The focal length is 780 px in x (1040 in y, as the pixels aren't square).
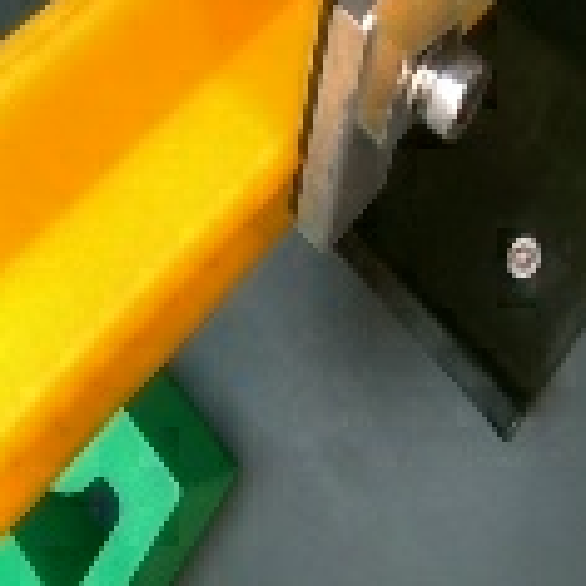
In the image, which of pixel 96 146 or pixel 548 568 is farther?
pixel 548 568

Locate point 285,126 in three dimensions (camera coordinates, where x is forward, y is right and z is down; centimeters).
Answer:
(13.8, -0.2, -2.2)

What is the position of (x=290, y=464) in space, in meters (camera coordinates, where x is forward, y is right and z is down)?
(0.290, -0.002, 0.046)

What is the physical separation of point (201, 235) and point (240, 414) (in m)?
0.17

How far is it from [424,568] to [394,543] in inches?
0.43

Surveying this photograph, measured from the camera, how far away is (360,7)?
0.364 feet

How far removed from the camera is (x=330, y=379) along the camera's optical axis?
0.29 metres

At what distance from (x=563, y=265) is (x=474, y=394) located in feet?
0.23

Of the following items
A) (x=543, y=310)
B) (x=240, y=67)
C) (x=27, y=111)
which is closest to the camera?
(x=27, y=111)

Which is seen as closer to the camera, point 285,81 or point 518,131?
point 285,81

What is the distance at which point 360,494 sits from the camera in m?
0.28

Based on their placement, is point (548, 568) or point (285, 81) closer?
point (285, 81)

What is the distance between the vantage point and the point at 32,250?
4.70 inches

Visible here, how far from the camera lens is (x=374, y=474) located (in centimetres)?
28.1

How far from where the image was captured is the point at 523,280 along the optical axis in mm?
261

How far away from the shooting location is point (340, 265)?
286mm

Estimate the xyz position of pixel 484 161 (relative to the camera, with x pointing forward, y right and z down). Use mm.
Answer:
(266, 61, -33)

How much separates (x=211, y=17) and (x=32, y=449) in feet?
0.21

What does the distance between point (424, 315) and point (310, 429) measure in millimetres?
83

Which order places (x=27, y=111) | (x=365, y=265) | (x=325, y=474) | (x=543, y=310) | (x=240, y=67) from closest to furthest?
1. (x=27, y=111)
2. (x=240, y=67)
3. (x=365, y=265)
4. (x=543, y=310)
5. (x=325, y=474)

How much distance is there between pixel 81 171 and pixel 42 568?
177mm

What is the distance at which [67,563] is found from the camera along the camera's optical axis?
279 mm

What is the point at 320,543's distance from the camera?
285mm
